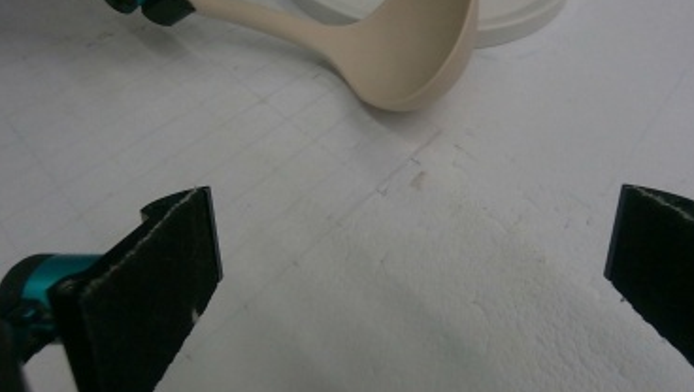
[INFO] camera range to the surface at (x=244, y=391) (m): 0.135
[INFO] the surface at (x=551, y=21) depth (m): 0.246
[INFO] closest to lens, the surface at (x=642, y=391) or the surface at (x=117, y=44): surface at (x=642, y=391)
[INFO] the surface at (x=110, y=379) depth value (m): 0.059
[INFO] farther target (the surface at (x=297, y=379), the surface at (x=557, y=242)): surface at (x=557, y=242)
